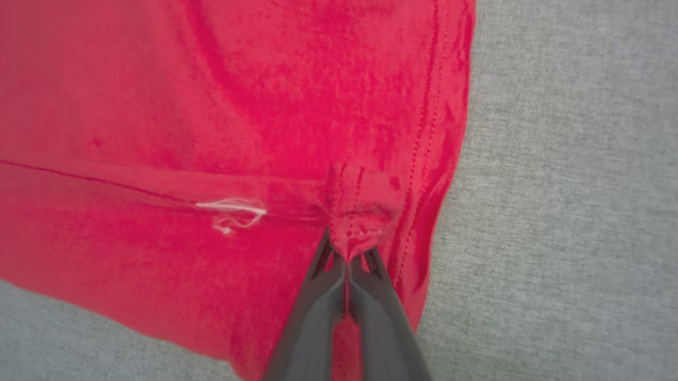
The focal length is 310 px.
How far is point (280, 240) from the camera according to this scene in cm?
12.9

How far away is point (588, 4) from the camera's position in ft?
0.422

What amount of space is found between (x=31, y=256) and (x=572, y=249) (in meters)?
0.239

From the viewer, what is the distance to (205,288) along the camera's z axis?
13.0 cm

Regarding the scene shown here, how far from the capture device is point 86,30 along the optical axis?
6.21 inches

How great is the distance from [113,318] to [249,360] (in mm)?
70

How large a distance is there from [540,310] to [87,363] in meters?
0.200

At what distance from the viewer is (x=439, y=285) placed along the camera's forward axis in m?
0.119

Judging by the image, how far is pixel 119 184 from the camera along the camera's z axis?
0.139m

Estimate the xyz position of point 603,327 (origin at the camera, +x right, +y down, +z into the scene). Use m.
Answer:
(0.094, 0.049, 0.108)

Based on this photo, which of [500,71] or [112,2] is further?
[112,2]

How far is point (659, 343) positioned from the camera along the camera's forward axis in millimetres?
104

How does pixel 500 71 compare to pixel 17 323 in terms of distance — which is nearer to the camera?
pixel 500 71

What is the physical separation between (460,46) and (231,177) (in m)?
0.108

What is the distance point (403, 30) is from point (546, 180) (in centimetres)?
8.2

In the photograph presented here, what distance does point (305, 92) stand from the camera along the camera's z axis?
5.28 inches

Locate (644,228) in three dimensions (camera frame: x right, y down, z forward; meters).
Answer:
(0.111, 0.014, 0.111)

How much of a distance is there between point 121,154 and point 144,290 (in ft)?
0.211

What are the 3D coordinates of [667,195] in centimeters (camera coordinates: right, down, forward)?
(12.1, 0.2, 11.2)

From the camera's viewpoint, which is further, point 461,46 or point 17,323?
point 17,323

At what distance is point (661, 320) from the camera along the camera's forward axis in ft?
0.346
